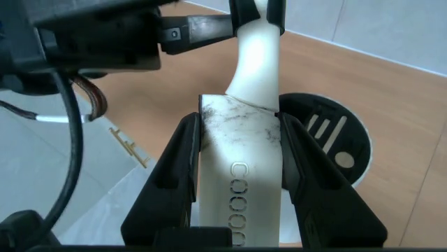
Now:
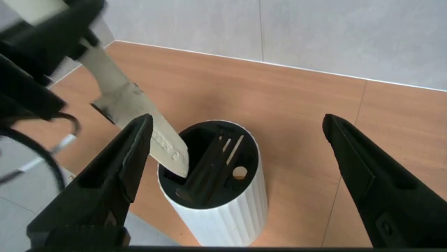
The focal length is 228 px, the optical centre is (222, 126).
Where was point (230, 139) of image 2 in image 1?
[328, 120]
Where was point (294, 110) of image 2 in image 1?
[366, 100]
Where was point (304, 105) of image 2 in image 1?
[379, 97]
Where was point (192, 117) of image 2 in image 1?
hidden
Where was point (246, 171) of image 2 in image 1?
[350, 158]
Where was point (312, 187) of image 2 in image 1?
[385, 189]
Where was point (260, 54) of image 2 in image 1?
[334, 31]
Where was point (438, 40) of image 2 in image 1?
out of view
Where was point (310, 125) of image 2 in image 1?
[385, 121]
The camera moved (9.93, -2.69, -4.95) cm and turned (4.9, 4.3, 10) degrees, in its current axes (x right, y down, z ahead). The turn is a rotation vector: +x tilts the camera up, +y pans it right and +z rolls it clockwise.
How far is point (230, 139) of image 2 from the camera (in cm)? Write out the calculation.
In image 1: (328, 120)
Lens distortion: small
Without the rotation = (328, 120) rotated by (-4.9, -4.3, -10) degrees = (307, 123)
Parallax in x = 307 − 230 = 77 px
Pixels from centre = 307 − 222 = 85 px
Depth = (focal length × move right − pixels from centre × move ahead) / parallax = (228 × 9.93 − 85 × (-4.95)) / 77 = (2264.04 − (-420.75)) / 77 = 2684.79 / 77 = 34.9 cm
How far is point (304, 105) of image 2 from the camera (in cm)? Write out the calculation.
In image 1: (379, 97)
Lens distortion: small
Without the rotation = (379, 97) rotated by (-4.9, -4.3, -10) degrees = (348, 94)
Parallax in x = 348 − 304 = 44 px
Pixels from centre = 348 − 222 = 126 px
Depth = (focal length × move right − pixels from centre × move ahead) / parallax = (228 × 9.93 − 126 × (-4.95)) / 44 = (2264.04 − (-623.7)) / 44 = 2887.74 / 44 = 65.6 cm
